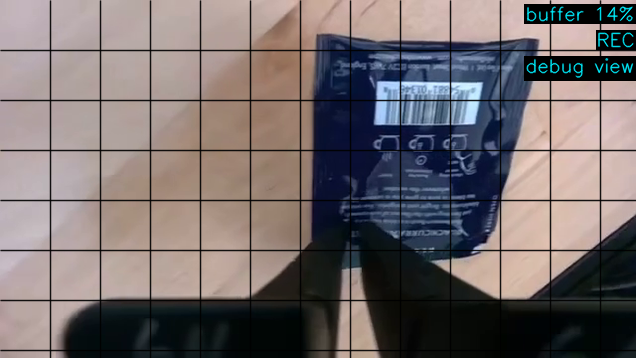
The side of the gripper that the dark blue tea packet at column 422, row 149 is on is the right.
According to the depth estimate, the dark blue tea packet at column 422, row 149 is 3.7 inches from the camera.
